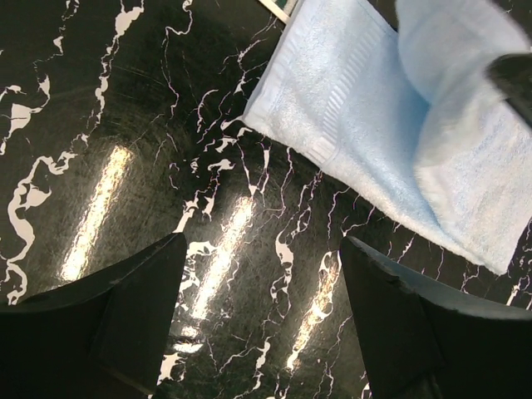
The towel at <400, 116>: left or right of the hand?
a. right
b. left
a
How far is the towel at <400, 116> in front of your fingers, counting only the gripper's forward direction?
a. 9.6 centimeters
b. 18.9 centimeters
b
